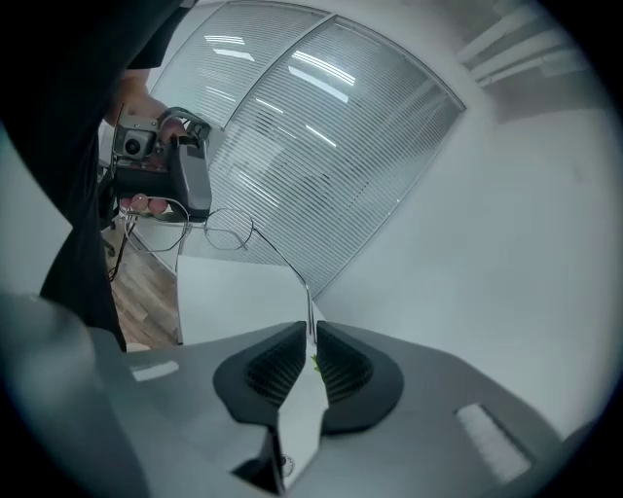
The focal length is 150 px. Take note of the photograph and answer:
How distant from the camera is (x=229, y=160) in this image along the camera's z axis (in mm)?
604

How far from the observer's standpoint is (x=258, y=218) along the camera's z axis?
0.727m

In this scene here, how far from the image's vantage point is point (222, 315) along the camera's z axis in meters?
0.370

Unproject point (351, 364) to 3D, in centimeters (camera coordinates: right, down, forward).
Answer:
(2.1, 6.1, 6.4)

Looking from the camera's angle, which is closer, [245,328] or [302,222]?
[245,328]

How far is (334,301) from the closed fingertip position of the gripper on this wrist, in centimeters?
76.8

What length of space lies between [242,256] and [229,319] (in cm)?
48.8

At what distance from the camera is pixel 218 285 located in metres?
0.442

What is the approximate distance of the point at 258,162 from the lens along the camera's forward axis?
0.629 m

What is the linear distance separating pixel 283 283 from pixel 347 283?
13.87 inches

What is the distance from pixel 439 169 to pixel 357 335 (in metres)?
0.968

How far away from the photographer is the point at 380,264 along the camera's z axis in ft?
2.338

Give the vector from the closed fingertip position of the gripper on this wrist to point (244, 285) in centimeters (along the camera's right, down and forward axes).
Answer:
(-25.1, 8.9, 41.4)

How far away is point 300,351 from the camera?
95 mm

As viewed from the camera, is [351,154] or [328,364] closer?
[328,364]

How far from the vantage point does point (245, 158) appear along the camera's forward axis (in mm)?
613

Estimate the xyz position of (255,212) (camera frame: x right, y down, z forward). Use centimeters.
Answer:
(-29.4, -18.3, 71.5)

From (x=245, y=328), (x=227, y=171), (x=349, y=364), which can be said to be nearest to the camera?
(x=349, y=364)

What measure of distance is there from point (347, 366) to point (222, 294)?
485mm

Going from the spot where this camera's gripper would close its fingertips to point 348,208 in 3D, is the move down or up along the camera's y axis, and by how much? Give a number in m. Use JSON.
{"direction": "up", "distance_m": 0.257}

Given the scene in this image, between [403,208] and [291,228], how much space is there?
1.989 ft

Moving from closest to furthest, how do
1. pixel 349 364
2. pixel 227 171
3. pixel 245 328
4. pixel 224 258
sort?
1. pixel 349 364
2. pixel 245 328
3. pixel 227 171
4. pixel 224 258

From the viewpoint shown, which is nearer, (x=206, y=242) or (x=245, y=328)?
(x=245, y=328)

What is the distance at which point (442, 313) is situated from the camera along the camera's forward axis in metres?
0.438

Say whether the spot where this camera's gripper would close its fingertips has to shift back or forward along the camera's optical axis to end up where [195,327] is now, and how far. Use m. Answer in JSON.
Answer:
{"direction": "forward", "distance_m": 0.181}

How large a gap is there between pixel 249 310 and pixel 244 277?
150mm

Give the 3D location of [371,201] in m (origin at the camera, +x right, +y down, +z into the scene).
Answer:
(0.305, -0.242, 0.719)
